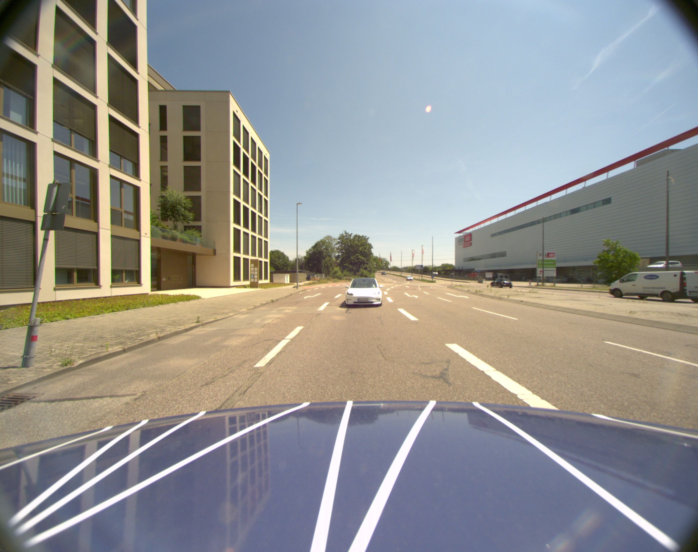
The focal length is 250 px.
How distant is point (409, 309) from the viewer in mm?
11889

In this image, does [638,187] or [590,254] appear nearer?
[638,187]

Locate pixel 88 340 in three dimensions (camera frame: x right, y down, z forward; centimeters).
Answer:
(-717, 168, 671)

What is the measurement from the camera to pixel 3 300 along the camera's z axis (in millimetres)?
9891

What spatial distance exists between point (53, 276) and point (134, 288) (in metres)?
4.41

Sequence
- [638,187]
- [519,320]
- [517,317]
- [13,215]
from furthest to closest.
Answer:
[638,187] > [13,215] > [517,317] > [519,320]

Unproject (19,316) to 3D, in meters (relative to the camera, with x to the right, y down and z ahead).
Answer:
(-11.63, 1.31, 8.60)

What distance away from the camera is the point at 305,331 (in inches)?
298

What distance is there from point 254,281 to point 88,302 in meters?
18.0

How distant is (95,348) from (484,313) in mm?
12505

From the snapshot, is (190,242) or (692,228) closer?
(190,242)

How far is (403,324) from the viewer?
324 inches

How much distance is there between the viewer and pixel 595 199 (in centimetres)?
6744

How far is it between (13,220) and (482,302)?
74.5 ft

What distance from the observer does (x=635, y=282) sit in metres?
17.2

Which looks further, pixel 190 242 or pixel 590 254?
pixel 590 254

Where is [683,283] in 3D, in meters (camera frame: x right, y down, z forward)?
(19.65, 0.27, 14.44)

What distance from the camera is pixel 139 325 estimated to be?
28.9 feet

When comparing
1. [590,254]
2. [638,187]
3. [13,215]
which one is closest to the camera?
[13,215]

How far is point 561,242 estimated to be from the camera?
7865 cm

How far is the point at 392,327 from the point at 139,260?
17.9 m

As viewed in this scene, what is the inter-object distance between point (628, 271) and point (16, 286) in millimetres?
52822

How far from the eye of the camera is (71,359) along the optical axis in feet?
16.4
